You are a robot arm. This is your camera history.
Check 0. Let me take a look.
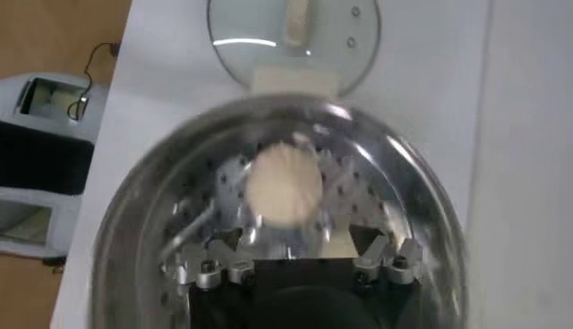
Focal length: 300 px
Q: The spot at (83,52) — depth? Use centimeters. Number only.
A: 119
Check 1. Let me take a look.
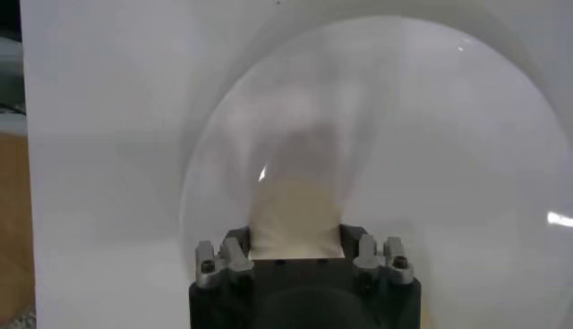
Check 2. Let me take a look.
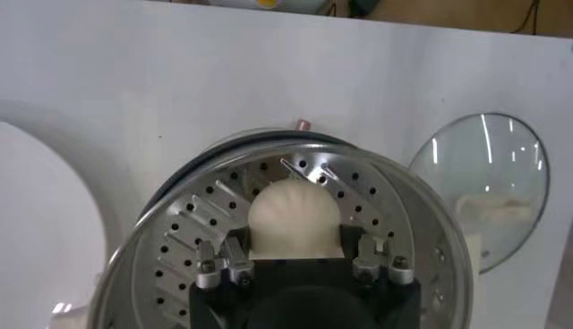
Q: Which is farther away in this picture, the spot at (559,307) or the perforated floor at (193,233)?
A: spot at (559,307)
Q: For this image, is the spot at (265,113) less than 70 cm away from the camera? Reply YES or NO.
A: YES
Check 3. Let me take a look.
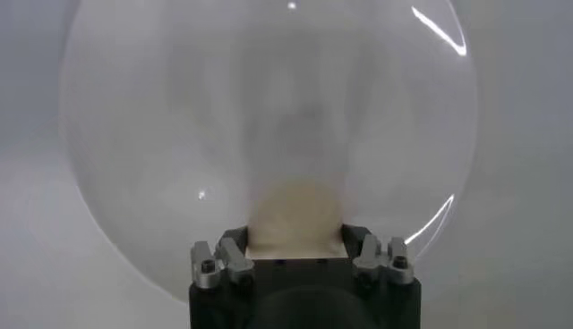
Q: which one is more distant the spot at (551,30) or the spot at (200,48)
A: spot at (551,30)
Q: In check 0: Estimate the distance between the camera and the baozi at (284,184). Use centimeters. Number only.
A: 29
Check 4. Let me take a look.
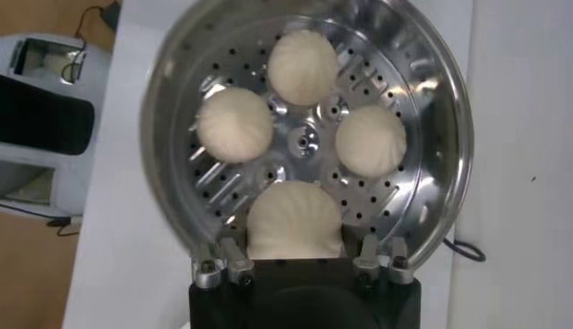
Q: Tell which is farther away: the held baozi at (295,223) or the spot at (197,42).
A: spot at (197,42)
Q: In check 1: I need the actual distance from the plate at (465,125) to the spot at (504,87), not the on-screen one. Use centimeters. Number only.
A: 4
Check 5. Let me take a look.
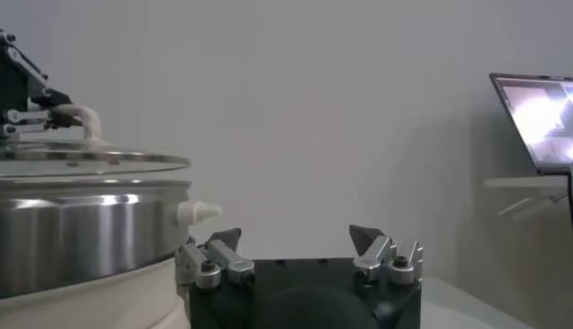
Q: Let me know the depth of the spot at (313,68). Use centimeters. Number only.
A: 67
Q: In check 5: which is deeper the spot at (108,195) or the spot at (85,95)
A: spot at (85,95)
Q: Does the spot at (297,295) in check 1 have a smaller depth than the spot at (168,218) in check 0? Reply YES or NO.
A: YES
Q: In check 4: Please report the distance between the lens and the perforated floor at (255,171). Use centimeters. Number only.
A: 31
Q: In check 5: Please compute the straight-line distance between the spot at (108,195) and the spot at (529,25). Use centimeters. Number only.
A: 95
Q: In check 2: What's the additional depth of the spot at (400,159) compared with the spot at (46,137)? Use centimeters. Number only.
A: 10
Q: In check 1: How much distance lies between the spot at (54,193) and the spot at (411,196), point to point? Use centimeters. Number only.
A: 29
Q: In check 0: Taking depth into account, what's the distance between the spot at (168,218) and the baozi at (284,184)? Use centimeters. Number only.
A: 12
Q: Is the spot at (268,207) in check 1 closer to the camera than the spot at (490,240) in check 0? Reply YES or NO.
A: YES
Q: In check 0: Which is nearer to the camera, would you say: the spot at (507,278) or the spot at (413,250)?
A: spot at (413,250)
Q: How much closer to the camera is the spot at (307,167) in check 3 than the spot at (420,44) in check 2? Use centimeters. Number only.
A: 16
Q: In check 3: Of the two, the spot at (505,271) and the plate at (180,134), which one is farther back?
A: spot at (505,271)
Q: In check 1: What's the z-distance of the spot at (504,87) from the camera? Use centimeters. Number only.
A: 23
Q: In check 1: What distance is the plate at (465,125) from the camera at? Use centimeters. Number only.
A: 24
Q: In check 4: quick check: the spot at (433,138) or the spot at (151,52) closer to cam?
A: spot at (433,138)
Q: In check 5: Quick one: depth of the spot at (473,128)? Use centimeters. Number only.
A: 70
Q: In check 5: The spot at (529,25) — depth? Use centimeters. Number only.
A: 72
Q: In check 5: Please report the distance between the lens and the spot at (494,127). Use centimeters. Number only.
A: 70
